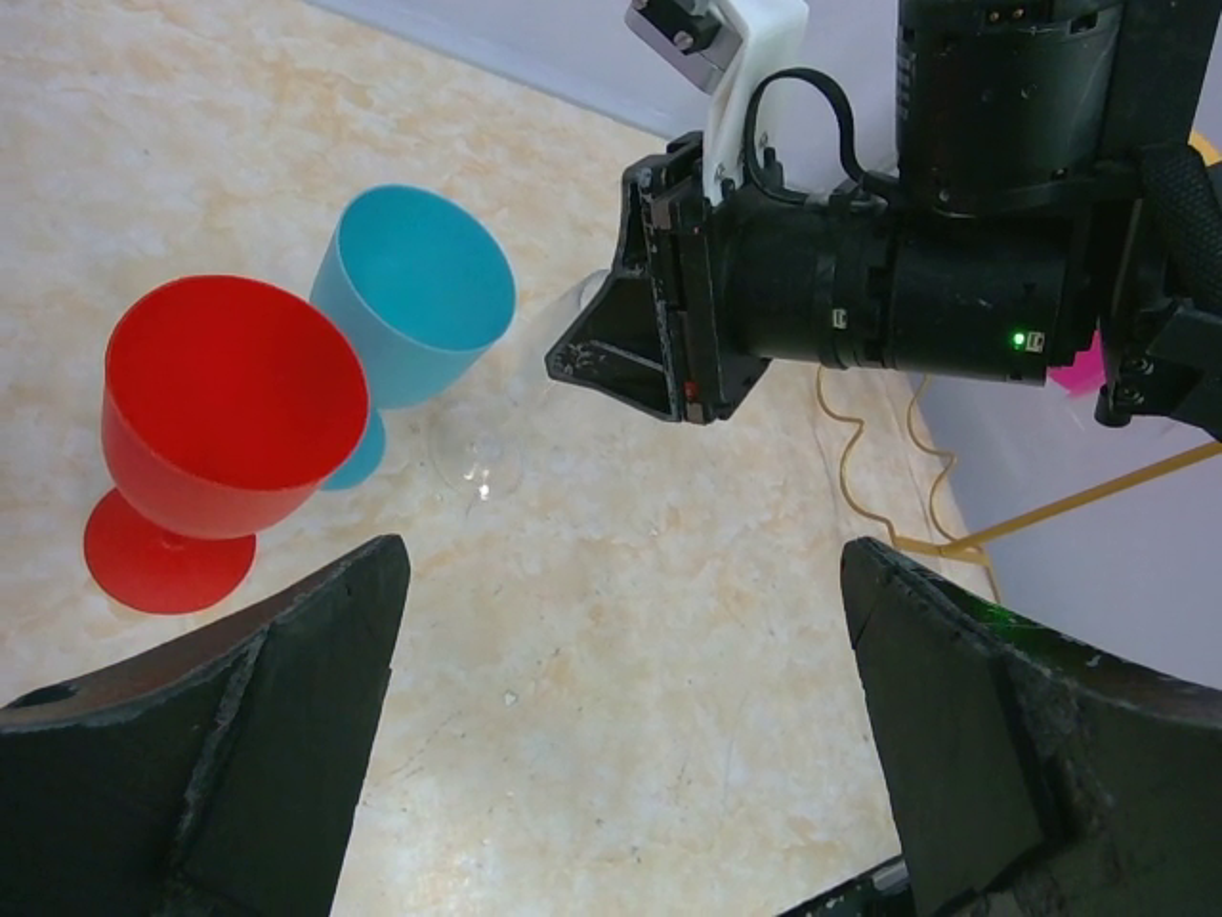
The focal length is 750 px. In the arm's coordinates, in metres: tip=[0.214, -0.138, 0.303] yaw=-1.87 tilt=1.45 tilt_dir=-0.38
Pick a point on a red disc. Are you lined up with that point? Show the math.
Red disc: pixel (155, 572)
Going straight down, the gripper lands at: (294, 763)
Error right in the picture ≈ -0.083 m
Error up in the picture ≈ 0.076 m
Picture right, in the arm's axes = (cos(yaw), sin(yaw)) = (cos(-1.87), sin(-1.87)) = (-0.295, -0.956)
Picture up, in the arm's axes = (-sin(yaw), cos(yaw)) = (0.956, -0.295)
Move = error right * picture right + error up * picture up = -0.083 * (-0.295, -0.956) + 0.076 * (0.956, -0.295) = (0.097, 0.057) m
Target = tip + move = (0.214, -0.138) + (0.097, 0.057) = (0.311, -0.081) m
Length of the move = sqrt(0.097^2 + 0.057^2) = 0.113 m
Lined up (within 0.02 m)? 0.113 >= 0.02, so no
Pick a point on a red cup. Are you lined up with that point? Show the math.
Red cup: pixel (235, 402)
Going straight down, the gripper lands at: (294, 763)
Error right in the picture ≈ -0.075 m
Error up in the picture ≈ 0.116 m
Picture right, in the arm's axes = (cos(yaw), sin(yaw)) = (cos(-1.87), sin(-1.87)) = (-0.295, -0.956)
Picture up, in the arm's axes = (-sin(yaw), cos(yaw)) = (0.956, -0.295)
Move = error right * picture right + error up * picture up = -0.075 * (-0.295, -0.956) + 0.116 * (0.956, -0.295) = (0.133, 0.037) m
Target = tip + move = (0.214, -0.138) + (0.133, 0.037) = (0.347, -0.101) m
Length of the move = sqrt(0.133^2 + 0.037^2) = 0.138 m
Lined up (within 0.02 m)? 0.138 >= 0.02, so no
